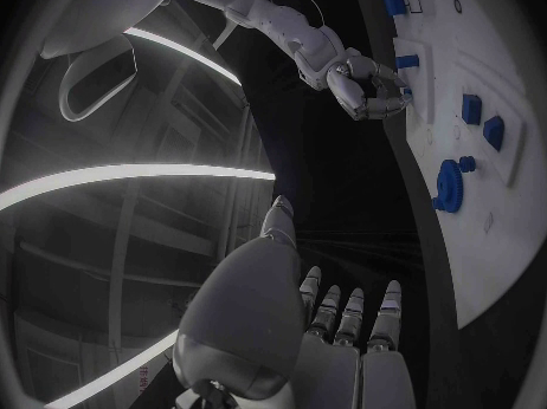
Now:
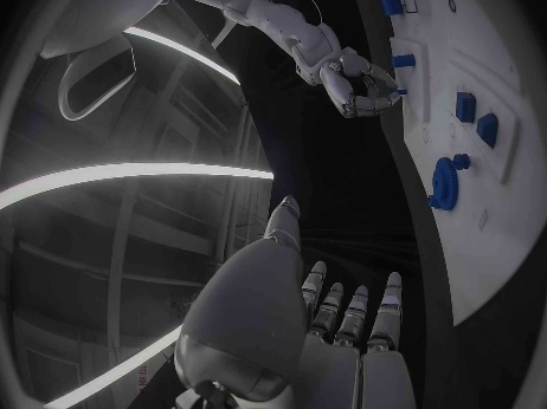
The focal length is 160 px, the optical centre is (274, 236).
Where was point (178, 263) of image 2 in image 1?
[179, 263]
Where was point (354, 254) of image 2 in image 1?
[356, 256]
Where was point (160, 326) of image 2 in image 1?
[161, 327]
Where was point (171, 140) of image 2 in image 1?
[172, 141]
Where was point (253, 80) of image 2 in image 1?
[254, 81]
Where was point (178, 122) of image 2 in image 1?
[179, 123]
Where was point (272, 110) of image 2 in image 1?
[274, 111]
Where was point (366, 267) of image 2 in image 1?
[368, 269]
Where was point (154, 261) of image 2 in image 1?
[155, 262]
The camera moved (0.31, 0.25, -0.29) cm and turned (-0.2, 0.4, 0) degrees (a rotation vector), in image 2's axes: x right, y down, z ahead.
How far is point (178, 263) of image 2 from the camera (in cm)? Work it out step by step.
Same point in image 1: (179, 263)
Lens distortion: too large to triangulate
Estimated depth ≈ 212.2 cm
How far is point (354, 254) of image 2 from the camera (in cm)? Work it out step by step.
Same point in image 1: (356, 256)
Lens distortion: too large to triangulate
Estimated depth ≈ 92.2 cm
